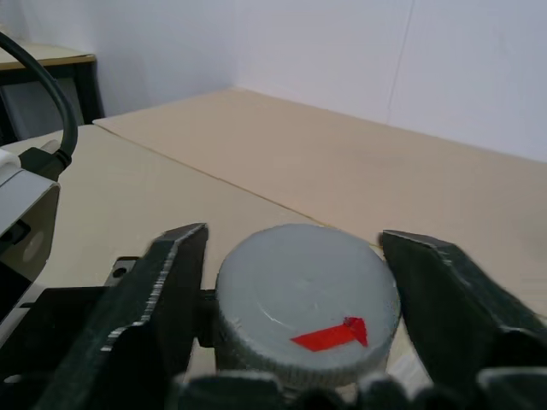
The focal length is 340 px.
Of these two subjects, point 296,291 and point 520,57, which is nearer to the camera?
point 296,291

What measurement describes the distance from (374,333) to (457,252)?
0.083 ft

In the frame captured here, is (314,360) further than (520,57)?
No

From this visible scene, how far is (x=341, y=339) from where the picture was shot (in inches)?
2.77

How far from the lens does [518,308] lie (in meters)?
0.06

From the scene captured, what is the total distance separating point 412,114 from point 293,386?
2.303 feet

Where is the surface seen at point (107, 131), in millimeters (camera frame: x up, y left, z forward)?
(130, 284, 589)

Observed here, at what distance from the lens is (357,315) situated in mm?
75

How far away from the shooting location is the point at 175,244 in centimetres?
7.8

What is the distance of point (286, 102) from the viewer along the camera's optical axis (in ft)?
2.65

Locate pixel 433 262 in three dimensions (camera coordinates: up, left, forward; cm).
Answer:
(-1.2, -3.6, 7.4)

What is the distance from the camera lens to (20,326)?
0.353ft

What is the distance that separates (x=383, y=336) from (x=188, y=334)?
0.142 feet

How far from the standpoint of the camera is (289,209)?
393 millimetres

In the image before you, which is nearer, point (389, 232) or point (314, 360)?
point (314, 360)

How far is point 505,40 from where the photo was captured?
0.55 metres

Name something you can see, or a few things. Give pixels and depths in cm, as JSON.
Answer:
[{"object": "lid", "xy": [307, 295], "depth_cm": 7.8}]
